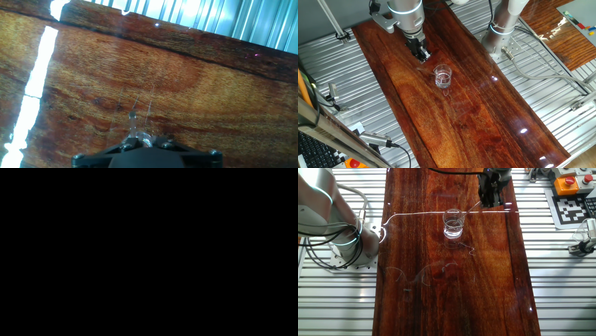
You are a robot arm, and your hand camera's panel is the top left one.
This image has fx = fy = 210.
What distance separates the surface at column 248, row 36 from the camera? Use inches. Approximately 18.0 inches.
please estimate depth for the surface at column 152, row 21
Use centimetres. 46.6 centimetres or so.
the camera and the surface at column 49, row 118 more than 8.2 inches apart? Yes.
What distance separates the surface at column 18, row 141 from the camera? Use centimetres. About 50.0 centimetres.
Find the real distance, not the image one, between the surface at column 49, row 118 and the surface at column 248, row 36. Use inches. It's about 19.0 inches.
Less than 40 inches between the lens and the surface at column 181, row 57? Yes.
